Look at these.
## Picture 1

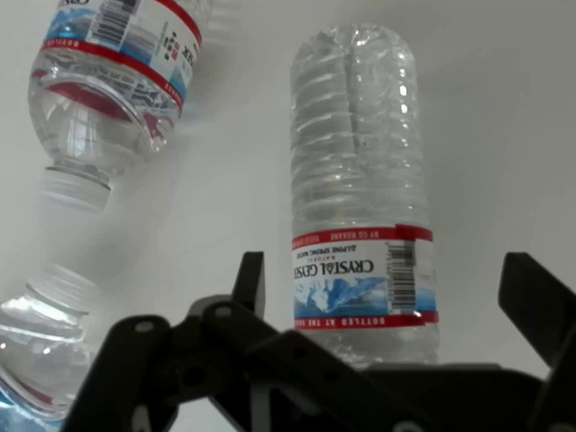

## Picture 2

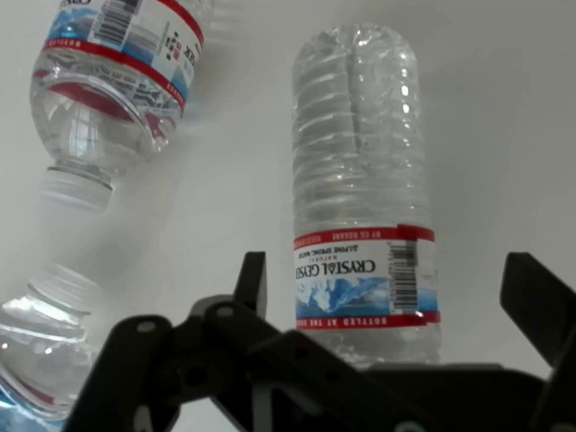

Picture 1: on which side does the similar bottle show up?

Left.

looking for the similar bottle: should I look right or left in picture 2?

Left.

